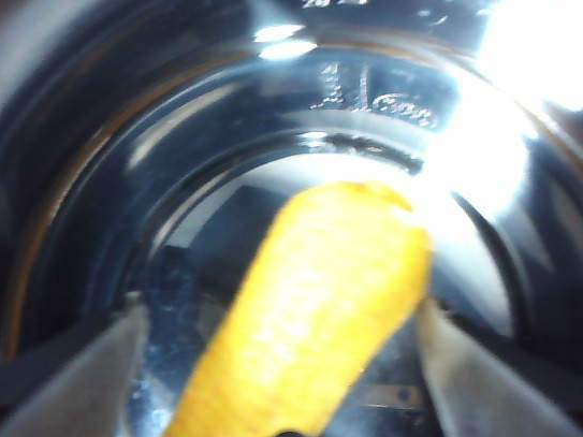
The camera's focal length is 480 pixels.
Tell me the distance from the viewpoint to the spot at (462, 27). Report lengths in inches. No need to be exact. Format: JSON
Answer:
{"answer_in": 5}
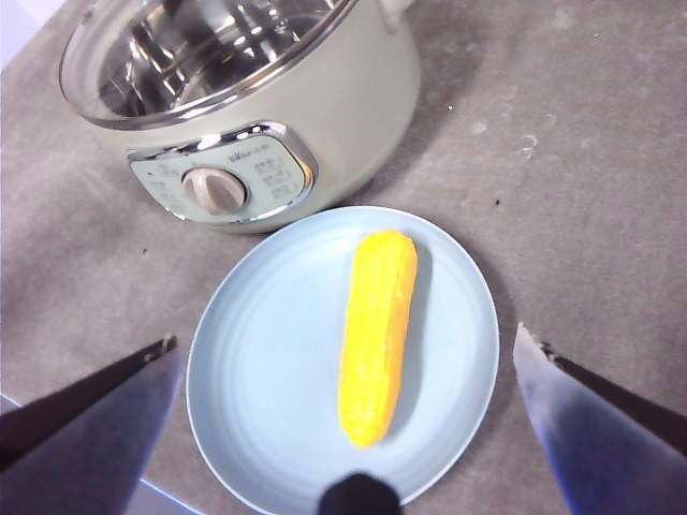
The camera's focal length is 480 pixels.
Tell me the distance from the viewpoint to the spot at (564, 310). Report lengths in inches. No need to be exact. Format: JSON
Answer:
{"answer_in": 11}
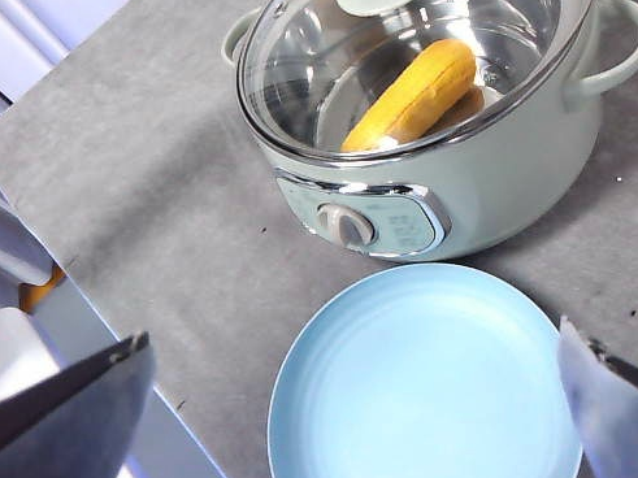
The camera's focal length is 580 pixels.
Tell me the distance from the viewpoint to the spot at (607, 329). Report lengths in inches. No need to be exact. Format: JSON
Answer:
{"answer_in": 14}
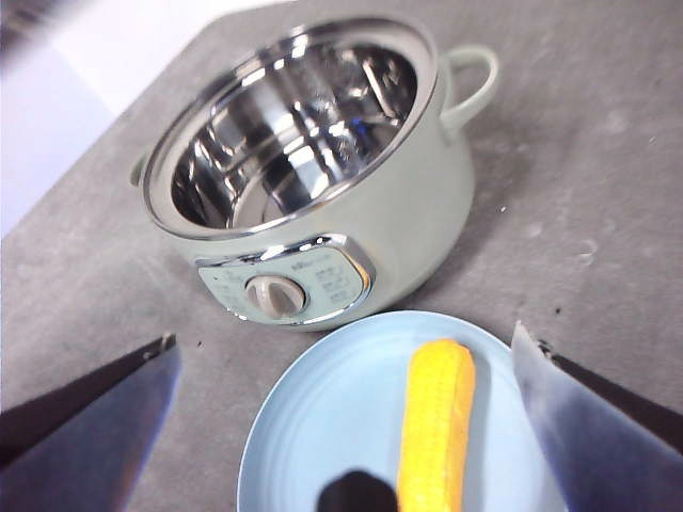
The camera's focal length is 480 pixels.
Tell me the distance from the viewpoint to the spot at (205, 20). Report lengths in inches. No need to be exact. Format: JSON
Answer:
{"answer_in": 39}
